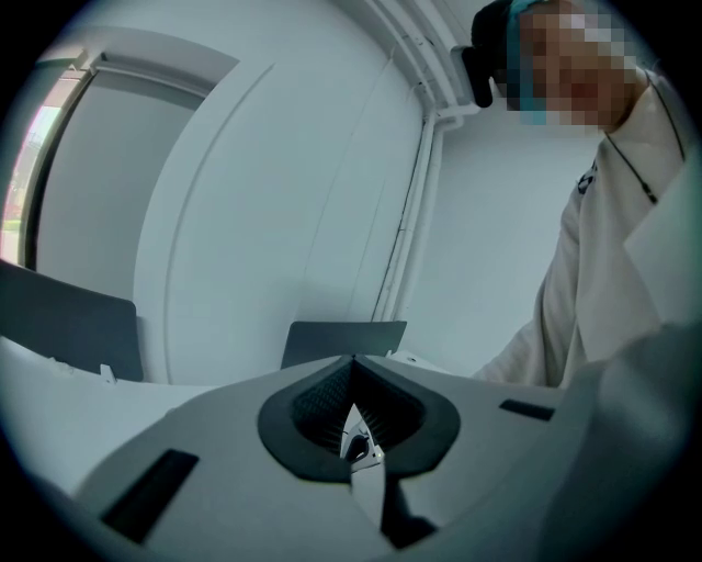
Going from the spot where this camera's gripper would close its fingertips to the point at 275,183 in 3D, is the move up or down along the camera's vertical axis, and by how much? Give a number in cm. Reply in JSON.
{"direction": "up", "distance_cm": 37.7}

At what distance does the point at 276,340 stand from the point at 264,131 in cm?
78.1

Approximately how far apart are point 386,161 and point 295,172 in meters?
0.598

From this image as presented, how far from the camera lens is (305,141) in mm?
534

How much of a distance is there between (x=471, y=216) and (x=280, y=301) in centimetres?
128.7

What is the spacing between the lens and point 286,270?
602 millimetres

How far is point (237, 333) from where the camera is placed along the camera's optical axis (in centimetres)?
50.1

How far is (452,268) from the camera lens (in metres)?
1.017

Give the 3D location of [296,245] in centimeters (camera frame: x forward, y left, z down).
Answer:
(61.2, 20.3, -12.1)

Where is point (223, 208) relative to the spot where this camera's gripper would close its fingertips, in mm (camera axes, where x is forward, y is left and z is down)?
(293, 386, -259)

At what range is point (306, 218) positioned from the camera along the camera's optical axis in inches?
24.36

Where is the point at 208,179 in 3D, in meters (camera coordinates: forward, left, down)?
(0.350, 0.406, -0.282)

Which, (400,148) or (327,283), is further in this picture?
(400,148)

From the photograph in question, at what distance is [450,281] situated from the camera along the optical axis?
3.318ft

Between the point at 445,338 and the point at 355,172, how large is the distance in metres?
1.117

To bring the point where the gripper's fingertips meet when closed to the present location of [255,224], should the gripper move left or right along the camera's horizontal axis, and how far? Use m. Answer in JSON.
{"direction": "left", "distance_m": 0.318}

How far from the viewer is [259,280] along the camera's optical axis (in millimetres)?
533

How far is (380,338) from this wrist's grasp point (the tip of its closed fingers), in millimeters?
807

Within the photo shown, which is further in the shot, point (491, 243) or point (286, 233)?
point (491, 243)

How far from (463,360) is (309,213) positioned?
1199 mm

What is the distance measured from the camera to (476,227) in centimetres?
94.6

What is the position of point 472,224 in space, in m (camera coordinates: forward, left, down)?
(0.967, -0.846, -0.363)

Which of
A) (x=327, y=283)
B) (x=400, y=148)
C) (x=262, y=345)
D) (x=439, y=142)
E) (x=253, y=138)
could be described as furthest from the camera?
(x=439, y=142)

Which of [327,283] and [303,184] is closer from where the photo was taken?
[303,184]

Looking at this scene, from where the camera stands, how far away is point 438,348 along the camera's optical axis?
0.976 m

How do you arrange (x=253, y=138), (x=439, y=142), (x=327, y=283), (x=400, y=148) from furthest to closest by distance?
1. (x=439, y=142)
2. (x=400, y=148)
3. (x=327, y=283)
4. (x=253, y=138)

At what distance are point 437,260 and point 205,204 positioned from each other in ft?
4.148
